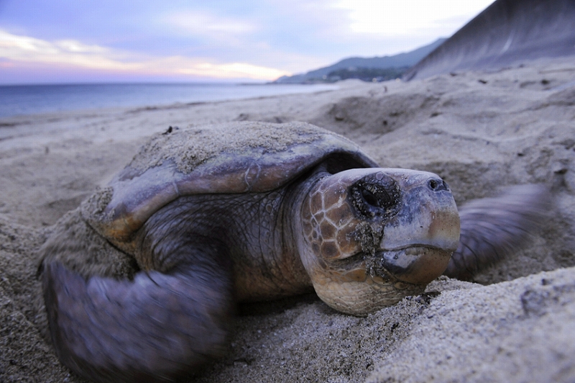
Distance of the turtle shell from the lens (m)? 0.767
